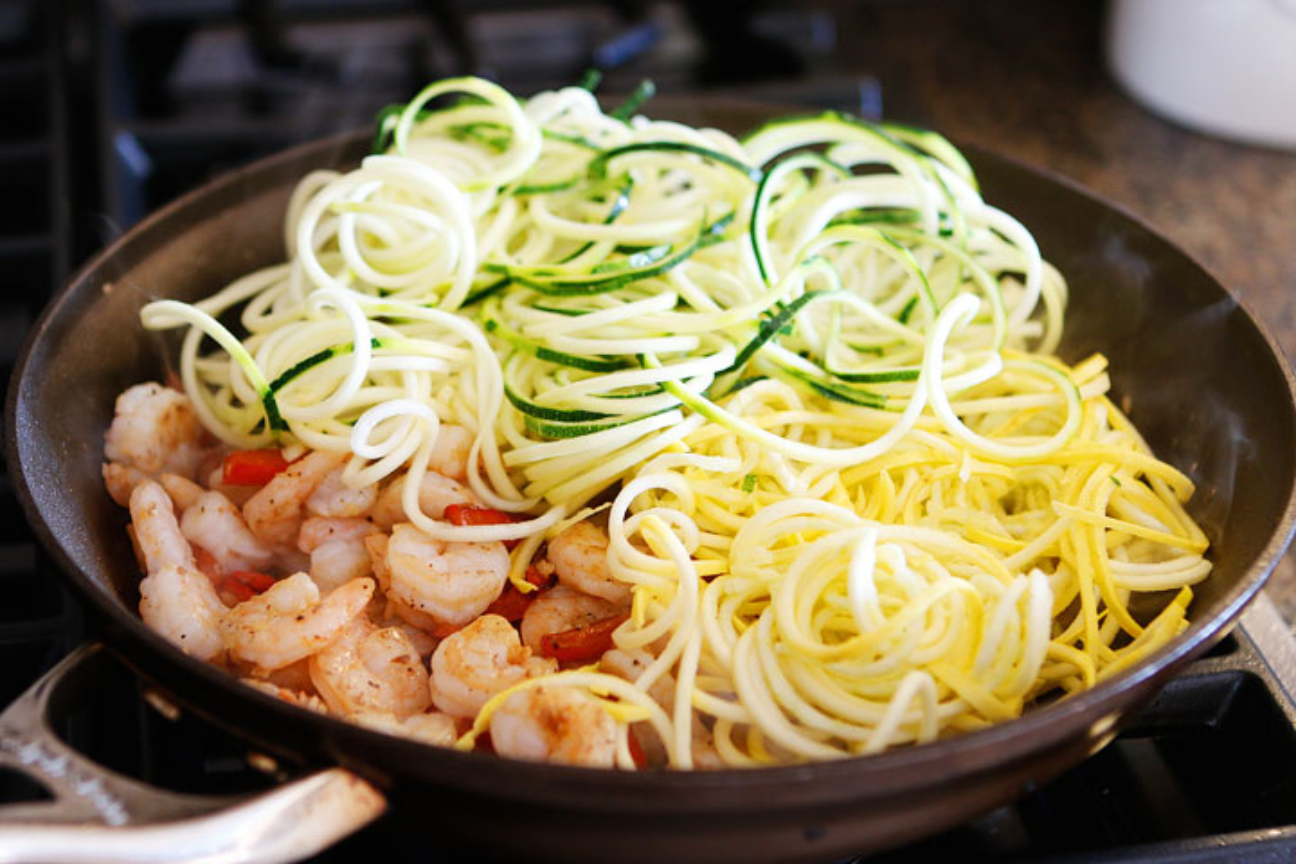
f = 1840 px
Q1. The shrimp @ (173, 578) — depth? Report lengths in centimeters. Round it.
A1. 41 cm from the camera.

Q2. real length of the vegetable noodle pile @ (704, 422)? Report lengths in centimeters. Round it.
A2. 26 cm end to end.

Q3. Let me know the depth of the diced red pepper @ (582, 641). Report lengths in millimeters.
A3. Somewhere near 416 mm.

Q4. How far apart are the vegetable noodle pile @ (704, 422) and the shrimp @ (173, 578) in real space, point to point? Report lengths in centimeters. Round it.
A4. I get 13 cm.

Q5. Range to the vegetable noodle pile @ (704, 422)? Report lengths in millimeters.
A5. Looks like 444 mm.

